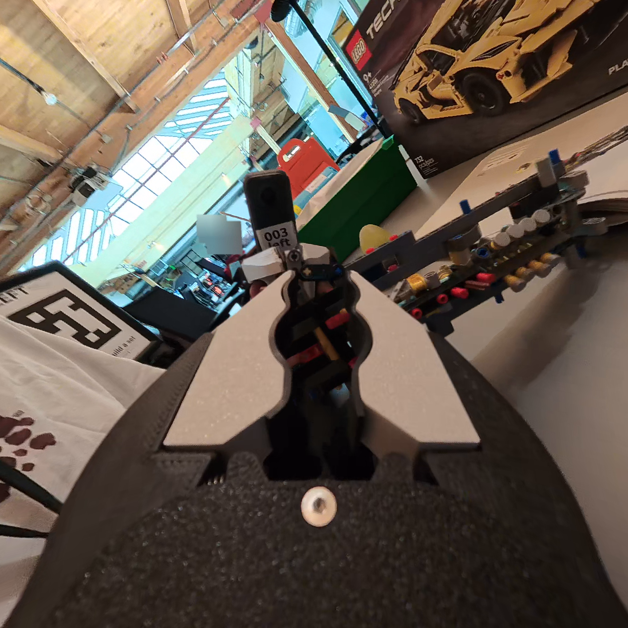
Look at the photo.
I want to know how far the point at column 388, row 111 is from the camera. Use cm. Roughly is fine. I'd say 49cm.
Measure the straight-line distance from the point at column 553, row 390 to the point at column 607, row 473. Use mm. roughly 42mm
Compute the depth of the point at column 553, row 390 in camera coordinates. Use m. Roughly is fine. 0.15m, roughly.
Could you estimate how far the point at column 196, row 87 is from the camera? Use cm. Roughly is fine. Looks like 432cm.
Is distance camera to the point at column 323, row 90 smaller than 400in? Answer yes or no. yes
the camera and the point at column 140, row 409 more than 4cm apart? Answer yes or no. yes
